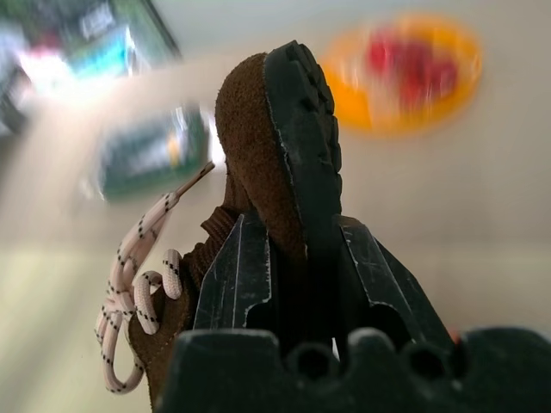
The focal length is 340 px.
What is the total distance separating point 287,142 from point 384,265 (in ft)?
0.11

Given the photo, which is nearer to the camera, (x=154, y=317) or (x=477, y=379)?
(x=477, y=379)

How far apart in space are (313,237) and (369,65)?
36.2 centimetres

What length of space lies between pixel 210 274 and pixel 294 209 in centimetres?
2.3

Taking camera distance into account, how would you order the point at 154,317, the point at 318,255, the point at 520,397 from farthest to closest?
the point at 154,317, the point at 318,255, the point at 520,397

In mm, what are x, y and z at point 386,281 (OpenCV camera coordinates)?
(22, 15, 65)

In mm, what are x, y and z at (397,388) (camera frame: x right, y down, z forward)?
(19, 27, 50)

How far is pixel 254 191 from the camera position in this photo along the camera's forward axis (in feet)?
0.26

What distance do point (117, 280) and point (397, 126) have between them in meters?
0.33

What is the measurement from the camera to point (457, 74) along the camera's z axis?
36.3cm

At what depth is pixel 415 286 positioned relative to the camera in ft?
0.21

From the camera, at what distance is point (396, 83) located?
365 millimetres

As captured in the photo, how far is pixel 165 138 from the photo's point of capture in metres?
0.43

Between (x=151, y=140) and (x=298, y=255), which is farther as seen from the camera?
(x=151, y=140)

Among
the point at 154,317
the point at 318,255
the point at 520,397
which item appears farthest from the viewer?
the point at 154,317

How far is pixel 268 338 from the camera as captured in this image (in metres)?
0.06

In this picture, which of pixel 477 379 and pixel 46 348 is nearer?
pixel 477 379

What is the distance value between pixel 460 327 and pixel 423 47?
0.972 ft

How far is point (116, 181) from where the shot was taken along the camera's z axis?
0.43m

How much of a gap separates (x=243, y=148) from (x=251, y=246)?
0.02m

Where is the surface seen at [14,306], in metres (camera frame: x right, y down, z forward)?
(-0.305, 0.119, 0.399)

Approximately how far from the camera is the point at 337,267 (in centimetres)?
7.6

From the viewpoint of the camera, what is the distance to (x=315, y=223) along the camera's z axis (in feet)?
0.25
